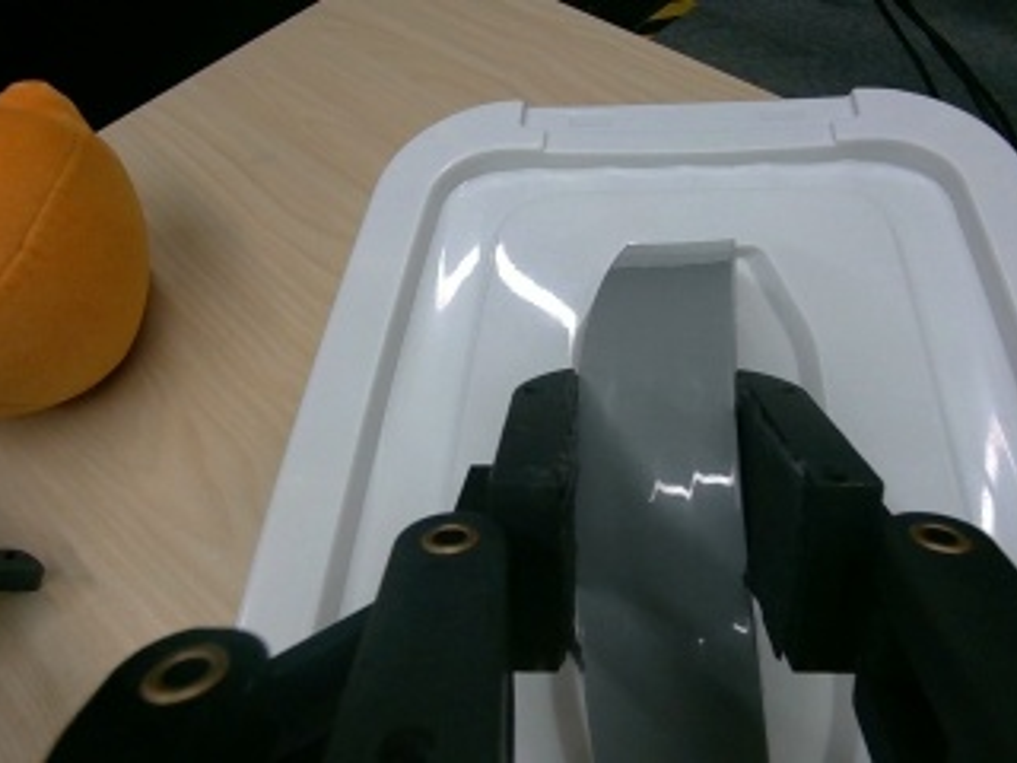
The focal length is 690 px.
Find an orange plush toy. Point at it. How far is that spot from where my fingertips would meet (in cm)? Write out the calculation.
Where the fingertips would meet: at (647, 421), depth ≈ 11.2 cm
Orange plush toy: at (36, 246), depth ≈ 25.8 cm
Ahead = object depth - fingertip depth = 25.8 - 11.2 = 14.6 cm
Right of the fingertips ≈ -21.8 cm
Down from the fingertips ≈ -5.7 cm
Distance = √(ahead² + right² + down²) = √(14.6² + (-21.8)² + (-5.7)²) = 26.8 cm
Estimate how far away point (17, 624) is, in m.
0.266
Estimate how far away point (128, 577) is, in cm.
27.3
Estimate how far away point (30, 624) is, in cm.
26.6
